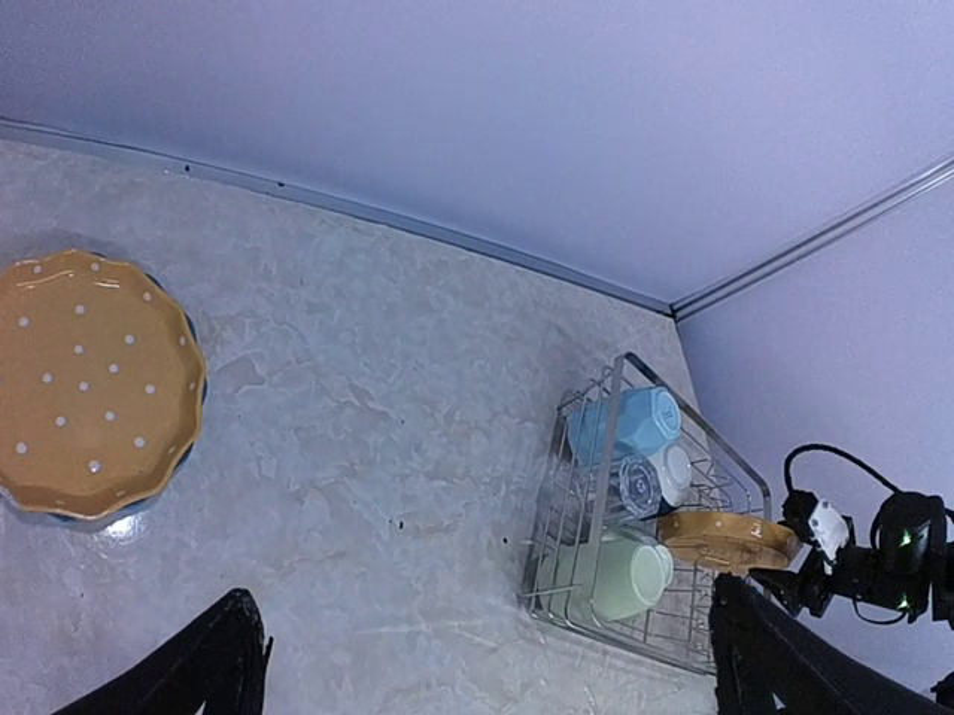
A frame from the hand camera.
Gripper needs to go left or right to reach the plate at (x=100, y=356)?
left
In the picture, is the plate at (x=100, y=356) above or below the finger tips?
above
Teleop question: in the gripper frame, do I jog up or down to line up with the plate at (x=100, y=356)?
down
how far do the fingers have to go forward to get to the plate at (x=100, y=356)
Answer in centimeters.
21.3 centimeters
